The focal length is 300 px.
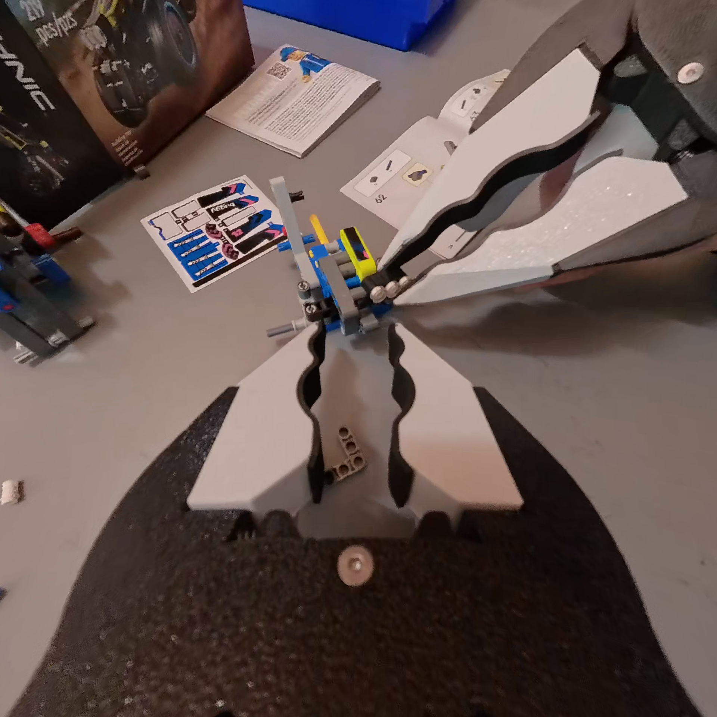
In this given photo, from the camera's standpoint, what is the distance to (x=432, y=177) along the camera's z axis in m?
0.239

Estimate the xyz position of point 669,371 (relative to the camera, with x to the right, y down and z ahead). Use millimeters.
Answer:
(188, 8, 182)

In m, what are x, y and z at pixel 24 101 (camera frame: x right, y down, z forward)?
(-0.182, -0.141, 0.164)

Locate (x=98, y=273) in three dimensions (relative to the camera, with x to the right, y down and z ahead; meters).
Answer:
(-0.167, -0.055, 0.193)

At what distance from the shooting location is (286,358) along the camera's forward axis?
0.108 m

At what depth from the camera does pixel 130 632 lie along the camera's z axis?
0.043 meters

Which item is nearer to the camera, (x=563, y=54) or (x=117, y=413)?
(x=563, y=54)

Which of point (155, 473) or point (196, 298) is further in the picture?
point (196, 298)

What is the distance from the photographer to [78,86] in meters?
0.181

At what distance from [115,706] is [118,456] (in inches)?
5.64

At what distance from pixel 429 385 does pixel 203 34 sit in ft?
1.095

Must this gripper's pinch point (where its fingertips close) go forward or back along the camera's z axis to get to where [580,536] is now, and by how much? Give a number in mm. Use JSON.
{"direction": "back", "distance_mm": 95}

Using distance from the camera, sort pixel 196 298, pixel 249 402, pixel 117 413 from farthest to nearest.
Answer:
pixel 196 298 > pixel 117 413 > pixel 249 402

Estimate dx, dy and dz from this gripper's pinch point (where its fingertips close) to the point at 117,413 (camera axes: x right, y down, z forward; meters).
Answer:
(-0.126, 0.043, 0.005)

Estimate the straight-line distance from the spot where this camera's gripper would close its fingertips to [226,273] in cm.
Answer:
10.6

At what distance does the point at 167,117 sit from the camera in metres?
0.236

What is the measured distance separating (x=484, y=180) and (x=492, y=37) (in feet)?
1.317

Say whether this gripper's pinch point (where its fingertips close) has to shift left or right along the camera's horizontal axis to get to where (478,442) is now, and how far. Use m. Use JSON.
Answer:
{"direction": "right", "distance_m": 0.031}

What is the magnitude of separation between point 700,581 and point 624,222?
0.166 m

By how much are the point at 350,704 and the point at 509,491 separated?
0.047 metres

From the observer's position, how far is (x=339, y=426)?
0.153m

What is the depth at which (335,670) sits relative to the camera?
0.040 metres

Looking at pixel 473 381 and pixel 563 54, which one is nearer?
pixel 563 54

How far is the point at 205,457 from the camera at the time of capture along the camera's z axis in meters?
0.072

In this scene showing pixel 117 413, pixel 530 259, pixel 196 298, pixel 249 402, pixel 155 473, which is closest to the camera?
pixel 155 473

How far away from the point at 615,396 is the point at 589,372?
0.059 feet

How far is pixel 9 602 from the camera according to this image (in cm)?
12.4
